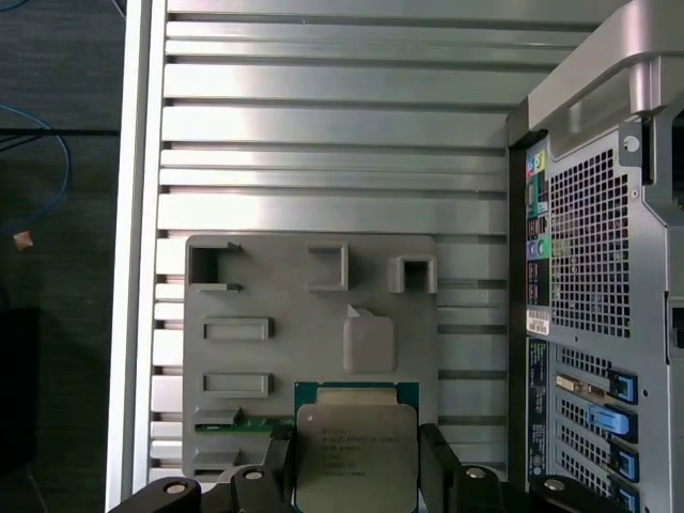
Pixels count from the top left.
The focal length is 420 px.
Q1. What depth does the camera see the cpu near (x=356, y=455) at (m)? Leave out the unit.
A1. 0.143

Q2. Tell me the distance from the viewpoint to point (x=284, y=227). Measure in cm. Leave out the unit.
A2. 37.3

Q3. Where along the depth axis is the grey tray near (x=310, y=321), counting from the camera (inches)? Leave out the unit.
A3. 14.3

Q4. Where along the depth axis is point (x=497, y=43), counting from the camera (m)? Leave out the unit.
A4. 0.381

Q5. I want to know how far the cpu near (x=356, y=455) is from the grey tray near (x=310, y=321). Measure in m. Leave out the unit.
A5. 0.223

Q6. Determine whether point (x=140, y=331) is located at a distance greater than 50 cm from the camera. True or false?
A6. false

